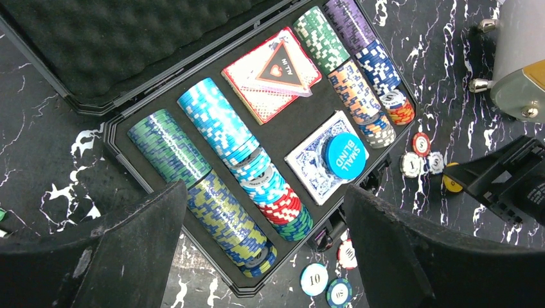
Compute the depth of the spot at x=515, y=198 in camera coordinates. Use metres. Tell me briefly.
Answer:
From where the picture was taken, the spot at x=515, y=198 is about 0.36 metres away.
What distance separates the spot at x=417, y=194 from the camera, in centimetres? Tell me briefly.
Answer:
From the viewpoint of this photo, the spot at x=417, y=194 is 44 centimetres away.
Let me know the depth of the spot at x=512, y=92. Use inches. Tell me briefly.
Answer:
Along the camera's viewing axis, the spot at x=512, y=92 is 18 inches out.
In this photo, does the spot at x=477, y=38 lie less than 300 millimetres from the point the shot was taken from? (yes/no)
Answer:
no
